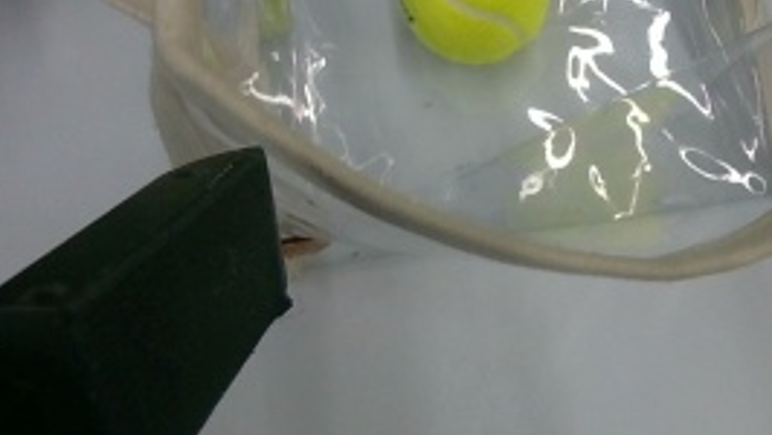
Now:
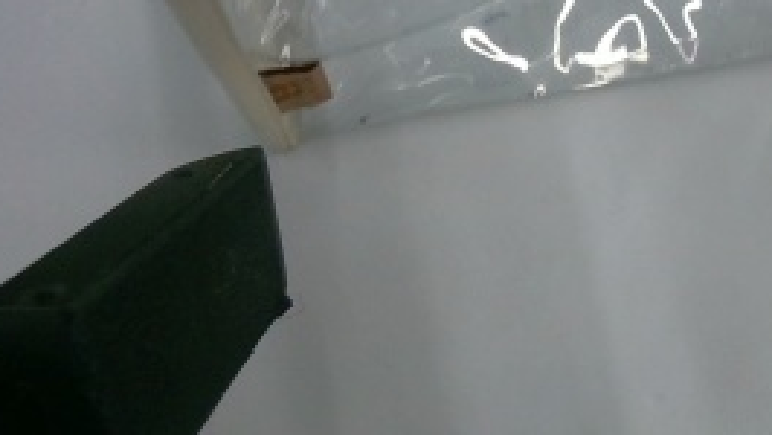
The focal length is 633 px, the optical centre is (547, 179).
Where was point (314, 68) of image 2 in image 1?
[319, 234]
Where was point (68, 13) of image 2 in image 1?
[117, 160]
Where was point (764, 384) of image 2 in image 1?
out of view
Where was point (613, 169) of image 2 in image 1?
[561, 298]
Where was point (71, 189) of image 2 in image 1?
hidden
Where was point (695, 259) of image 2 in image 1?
[626, 374]
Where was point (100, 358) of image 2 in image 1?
on the gripper
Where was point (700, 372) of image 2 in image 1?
out of view
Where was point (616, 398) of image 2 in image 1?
out of view
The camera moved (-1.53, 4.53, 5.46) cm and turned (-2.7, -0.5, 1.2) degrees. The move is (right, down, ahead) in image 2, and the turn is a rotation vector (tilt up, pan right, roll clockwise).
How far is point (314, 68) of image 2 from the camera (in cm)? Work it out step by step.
Same point in image 1: (319, 234)
Lens distortion: small
Corrected for the turn = (319, 234) rotated by (2.7, 0.5, -1.2) degrees = (327, 209)
Parallax in y = 209 - 68 = 141 px
Pixels from centre = 209 - 179 = 30 px
Depth = (focal length * move down - pixels from centre * move ahead) / parallax = (633 * 4.53 - 30 * 5.46) / 141 = (2867.49 - 163.8) / 141 = 2703.69 / 141 = 19.2 cm
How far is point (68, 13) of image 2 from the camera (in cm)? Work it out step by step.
Same point in image 1: (117, 160)
Lens distortion: small
Corrected for the turn = (117, 160) rotated by (2.7, 0.5, -1.2) degrees = (123, 139)
Parallax in y = 139 - 13 = 126 px
Pixels from centre = 139 - 179 = -40 px
Depth = (focal length * move down - pixels from centre * move ahead) / parallax = (633 * 4.53 - (-40) * 5.46) / 126 = (2867.49 - (-218.4)) / 126 = 3085.89 / 126 = 24.5 cm
